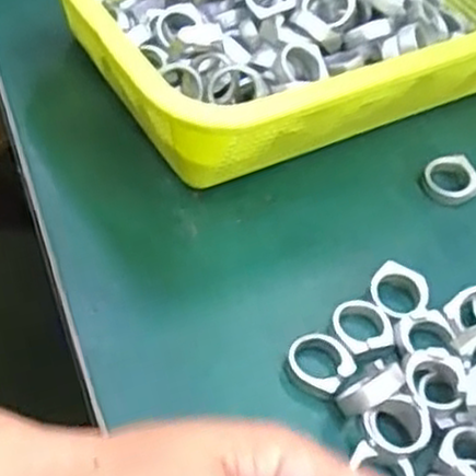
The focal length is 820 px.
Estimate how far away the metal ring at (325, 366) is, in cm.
33.7
